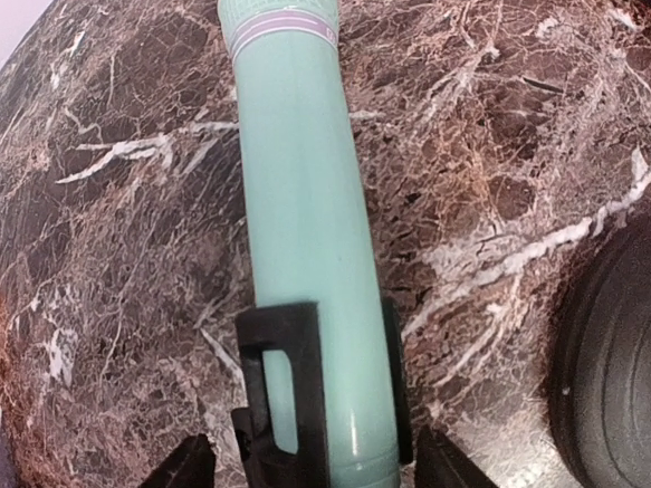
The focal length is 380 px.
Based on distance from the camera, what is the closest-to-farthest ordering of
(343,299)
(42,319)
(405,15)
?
(343,299)
(405,15)
(42,319)

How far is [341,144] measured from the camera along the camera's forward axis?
92 millimetres

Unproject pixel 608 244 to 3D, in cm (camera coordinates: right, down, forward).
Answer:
(9.9, 0.0, 11.0)

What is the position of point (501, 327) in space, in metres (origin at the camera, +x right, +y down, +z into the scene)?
(0.060, 0.028, 0.119)

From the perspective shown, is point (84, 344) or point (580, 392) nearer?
point (580, 392)

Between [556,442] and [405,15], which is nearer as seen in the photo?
[556,442]

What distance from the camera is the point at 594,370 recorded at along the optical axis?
9.5cm

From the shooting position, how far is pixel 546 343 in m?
0.114

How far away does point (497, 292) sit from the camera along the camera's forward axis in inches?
4.74

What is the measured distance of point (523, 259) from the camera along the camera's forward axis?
0.393 ft

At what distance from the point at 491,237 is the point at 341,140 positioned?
0.065 metres

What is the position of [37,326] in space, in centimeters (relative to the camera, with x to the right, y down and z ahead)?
(-15.6, 4.5, 16.4)

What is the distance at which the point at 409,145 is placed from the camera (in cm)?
13.3

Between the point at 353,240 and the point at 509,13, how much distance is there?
5.08 inches

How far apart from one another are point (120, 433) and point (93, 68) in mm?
197

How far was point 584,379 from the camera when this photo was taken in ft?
0.313

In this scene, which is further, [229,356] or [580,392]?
[229,356]

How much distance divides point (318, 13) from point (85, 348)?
0.568ft

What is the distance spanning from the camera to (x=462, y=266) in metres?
0.124

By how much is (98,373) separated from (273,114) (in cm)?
14.4

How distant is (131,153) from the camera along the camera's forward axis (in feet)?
0.526

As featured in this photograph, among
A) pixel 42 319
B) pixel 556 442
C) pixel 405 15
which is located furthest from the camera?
pixel 42 319

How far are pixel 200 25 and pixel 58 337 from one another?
6.87 inches
